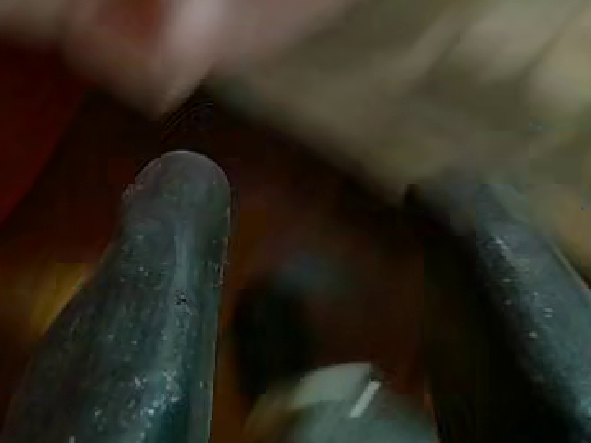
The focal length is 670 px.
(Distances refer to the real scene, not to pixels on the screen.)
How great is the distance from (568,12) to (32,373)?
0.25 m

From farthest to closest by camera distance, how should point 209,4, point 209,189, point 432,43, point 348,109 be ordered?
point 348,109 > point 432,43 > point 209,4 > point 209,189

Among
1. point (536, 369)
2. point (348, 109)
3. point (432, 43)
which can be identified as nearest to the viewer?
point (536, 369)

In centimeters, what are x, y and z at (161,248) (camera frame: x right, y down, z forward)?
(-1.5, 0.3, 7.1)

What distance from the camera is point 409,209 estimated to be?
3.99 inches

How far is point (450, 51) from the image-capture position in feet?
0.89

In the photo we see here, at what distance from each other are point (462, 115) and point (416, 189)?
0.713 feet

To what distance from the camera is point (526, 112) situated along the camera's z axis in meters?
0.29

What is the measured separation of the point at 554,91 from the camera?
0.28m

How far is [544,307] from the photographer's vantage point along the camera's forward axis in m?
0.07

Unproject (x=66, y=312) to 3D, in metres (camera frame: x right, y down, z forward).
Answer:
(-0.023, 0.009, 0.067)

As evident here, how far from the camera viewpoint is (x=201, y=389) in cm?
6.5

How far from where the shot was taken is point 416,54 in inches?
10.91

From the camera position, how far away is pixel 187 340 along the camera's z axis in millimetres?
63

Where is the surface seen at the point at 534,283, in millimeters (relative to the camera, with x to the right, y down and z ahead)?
(24, 6, 68)

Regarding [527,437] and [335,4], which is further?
[335,4]

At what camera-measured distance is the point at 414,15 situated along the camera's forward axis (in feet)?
0.86

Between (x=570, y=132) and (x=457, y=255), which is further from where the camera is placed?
(x=570, y=132)

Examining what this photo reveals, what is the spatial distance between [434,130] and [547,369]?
10.71 inches

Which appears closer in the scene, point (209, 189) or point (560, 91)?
point (209, 189)

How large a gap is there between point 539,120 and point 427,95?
5.0 cm
